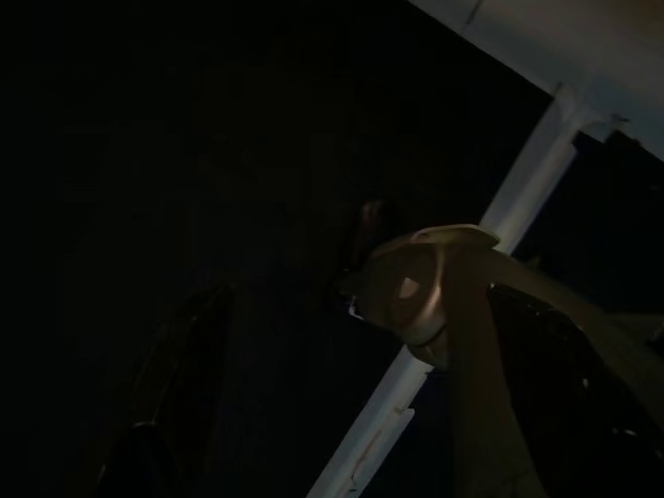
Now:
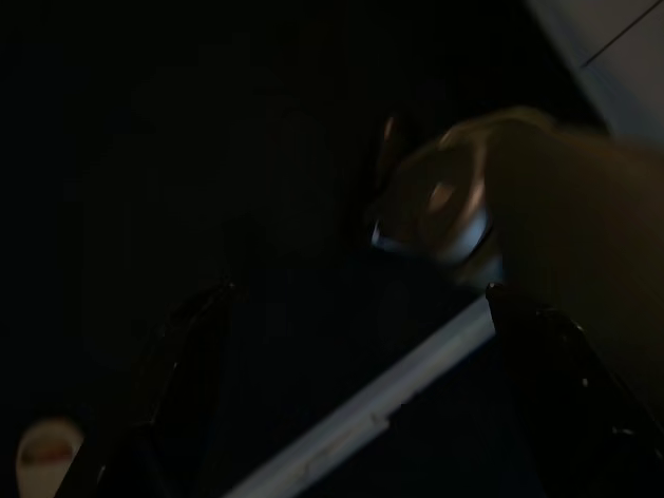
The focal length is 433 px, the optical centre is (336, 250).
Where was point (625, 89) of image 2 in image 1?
[549, 38]
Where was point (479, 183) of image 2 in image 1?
moved
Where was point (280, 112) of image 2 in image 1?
[240, 158]
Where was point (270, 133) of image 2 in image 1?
[238, 178]
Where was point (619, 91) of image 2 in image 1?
[543, 42]
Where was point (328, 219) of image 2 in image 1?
[312, 239]
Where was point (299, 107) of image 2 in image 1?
[255, 148]
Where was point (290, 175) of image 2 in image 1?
[266, 210]
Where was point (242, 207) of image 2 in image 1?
[232, 250]
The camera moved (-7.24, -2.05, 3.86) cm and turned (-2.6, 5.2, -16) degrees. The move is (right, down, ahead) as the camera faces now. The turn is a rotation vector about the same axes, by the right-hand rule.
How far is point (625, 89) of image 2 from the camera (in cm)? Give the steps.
In image 1: (549, 38)
Lens distortion: small
With the camera's turn undone = (549, 38) rotated by (2.6, -5.2, 16) degrees = (557, 84)
Parallax in x = 557 − 625 = -68 px
Pixels from centre = 557 − 336 = 221 px
Depth = (focal length × move right − pixels from centre × move ahead) / parallax = (433 × (-7.24) − 221 × 3.86) / (-68) = (-3134.92 − 853.06) / (-68) = -3987.98 / (-68) = 58.6 cm
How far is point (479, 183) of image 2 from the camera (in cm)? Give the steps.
In image 1: it moved, so can't triangulate
Depth by eye ≈ 23.5 cm
